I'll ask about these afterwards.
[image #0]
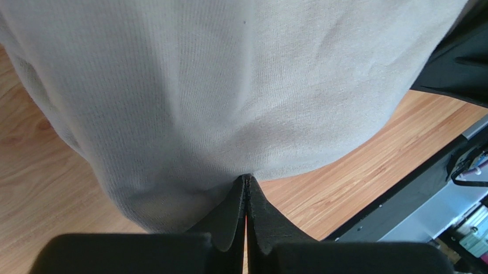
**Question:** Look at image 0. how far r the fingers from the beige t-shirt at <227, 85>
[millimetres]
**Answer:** 55

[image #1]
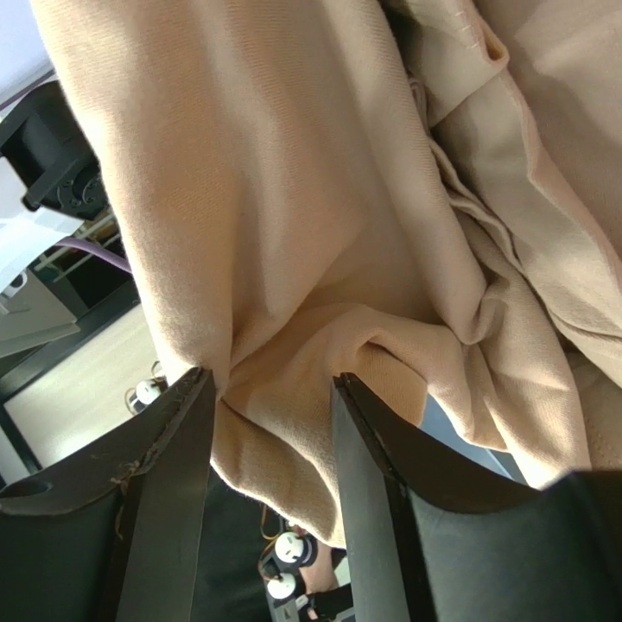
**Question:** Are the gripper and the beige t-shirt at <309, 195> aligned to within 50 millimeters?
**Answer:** Yep.

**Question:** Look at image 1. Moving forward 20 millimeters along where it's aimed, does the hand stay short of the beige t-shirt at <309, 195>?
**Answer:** Yep.

